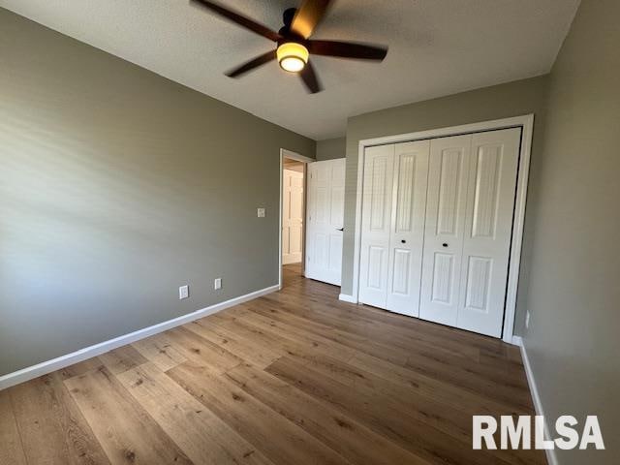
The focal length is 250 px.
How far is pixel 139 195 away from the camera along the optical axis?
2.16 meters

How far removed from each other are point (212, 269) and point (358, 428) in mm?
2092

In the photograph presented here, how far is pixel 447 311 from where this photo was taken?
261 cm

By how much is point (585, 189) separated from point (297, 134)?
335 centimetres

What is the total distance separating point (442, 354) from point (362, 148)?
2307 millimetres

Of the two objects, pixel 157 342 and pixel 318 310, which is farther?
pixel 318 310

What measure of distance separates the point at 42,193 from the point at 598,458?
3.07 metres

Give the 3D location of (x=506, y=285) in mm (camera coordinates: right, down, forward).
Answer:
(1841, 496, 2305)

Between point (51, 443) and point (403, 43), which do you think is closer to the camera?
point (51, 443)

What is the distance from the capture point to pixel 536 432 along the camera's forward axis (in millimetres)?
1377

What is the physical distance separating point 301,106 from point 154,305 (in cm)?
260

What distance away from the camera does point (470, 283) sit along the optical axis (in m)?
2.47

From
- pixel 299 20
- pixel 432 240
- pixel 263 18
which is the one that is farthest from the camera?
pixel 432 240

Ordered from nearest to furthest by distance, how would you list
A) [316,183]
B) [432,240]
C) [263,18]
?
[263,18] → [432,240] → [316,183]

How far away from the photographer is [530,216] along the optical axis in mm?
2156

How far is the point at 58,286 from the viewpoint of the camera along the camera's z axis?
5.86ft

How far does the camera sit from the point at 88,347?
77.0 inches

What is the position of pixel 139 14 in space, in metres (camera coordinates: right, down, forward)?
(-1.07, -1.37, 1.54)

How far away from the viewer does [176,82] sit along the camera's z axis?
7.73 ft

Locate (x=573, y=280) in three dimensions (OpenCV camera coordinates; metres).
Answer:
(1.24, 0.23, 1.16)

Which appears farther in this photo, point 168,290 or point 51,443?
point 168,290

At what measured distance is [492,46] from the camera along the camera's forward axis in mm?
1731

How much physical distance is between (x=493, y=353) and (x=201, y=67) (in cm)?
354
